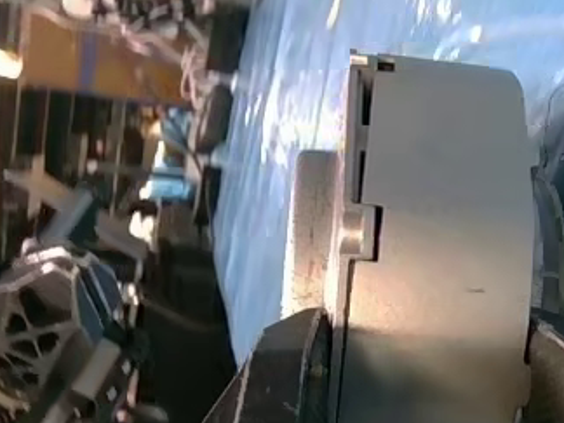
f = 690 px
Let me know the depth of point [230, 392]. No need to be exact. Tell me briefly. About 0.08 m.
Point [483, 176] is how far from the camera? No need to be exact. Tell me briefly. Estimated at 0.09 m.
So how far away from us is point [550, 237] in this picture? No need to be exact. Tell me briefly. Approximately 0.11 m.
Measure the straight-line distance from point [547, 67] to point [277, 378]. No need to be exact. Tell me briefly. 0.10 m or so.
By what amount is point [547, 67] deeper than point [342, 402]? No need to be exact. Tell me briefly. By about 0.06 m.
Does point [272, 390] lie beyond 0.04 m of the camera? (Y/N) Y
